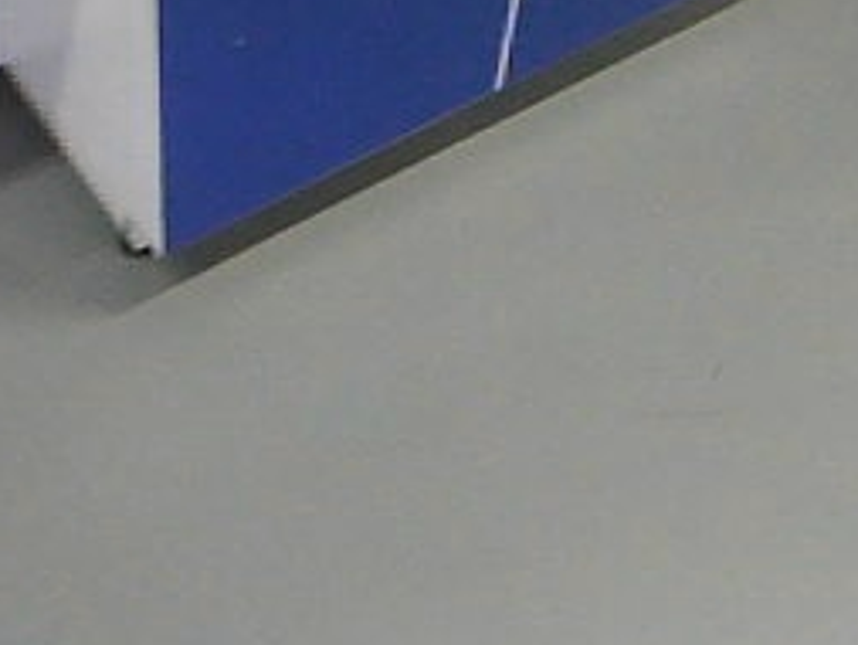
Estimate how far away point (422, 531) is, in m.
1.45
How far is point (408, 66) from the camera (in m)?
1.55
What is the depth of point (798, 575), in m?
1.43
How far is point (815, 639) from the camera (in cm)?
138.9
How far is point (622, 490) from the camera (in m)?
1.47
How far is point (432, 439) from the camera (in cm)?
150.7
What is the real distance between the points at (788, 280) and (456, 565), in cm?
46.9
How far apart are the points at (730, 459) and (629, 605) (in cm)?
18.5
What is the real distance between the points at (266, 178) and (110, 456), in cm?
29.1
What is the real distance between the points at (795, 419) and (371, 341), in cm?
39.2
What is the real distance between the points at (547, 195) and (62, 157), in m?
0.50
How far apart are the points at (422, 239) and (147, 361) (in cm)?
30.6
